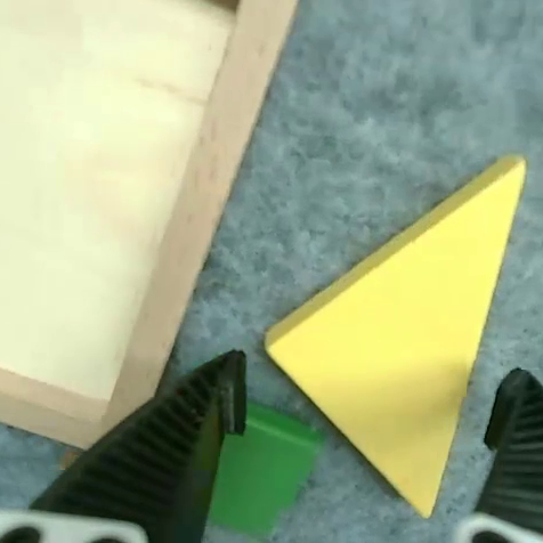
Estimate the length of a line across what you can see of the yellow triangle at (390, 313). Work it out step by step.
Physical size: about 3.8 cm
Opposite edges: (318, 294), (479, 338)
Apparent size = sqrt((479 - 318)^2 + (338 - 294)^2) = 167 px
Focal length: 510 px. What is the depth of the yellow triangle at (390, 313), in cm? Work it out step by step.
Depth = focal length * physical size / apparent size = 510 * 3.8 / 167 = 11.6 cm
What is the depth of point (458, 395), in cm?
12.5
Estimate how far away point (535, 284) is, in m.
0.124
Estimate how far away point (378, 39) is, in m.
0.104
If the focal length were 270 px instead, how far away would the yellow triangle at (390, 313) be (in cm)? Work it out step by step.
Depth = focal length * physical size / apparent size = 270 * 3.8 / 167 = 6.1 cm
